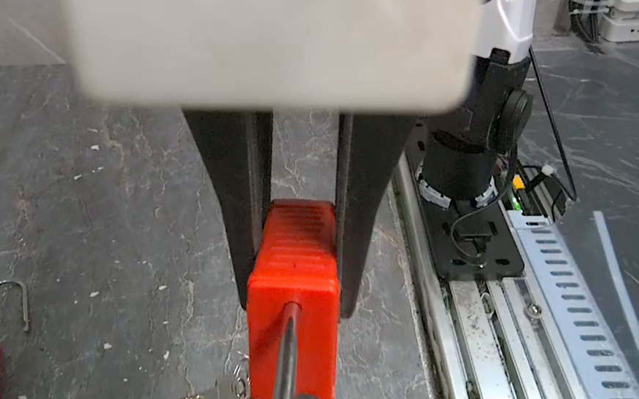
### I wonder if the surface at (622, 18) is further away from the camera than the surface at (70, 282).
Yes

### Let me know the depth of the surface at (474, 327). Give it in cm. Just the number.
39.2

### So how far away from us is the surface at (483, 382) in this picture (cm)? Just the number.
36.3

### The surface at (7, 344): more than 20 cm from the lens or not?
Yes

### Estimate depth: the surface at (554, 368). Give it in cm. Just the number.
37.4

### What's the depth of the surface at (367, 370) in this frame (cm)? Just the number.
36.5

### Between the surface at (70, 282) and the surface at (554, 368), how far is it (cm)? Just the number.
38.3

### Length of the straight line joining the surface at (367, 370) and the surface at (7, 344) (cm)? Just the number.
27.5

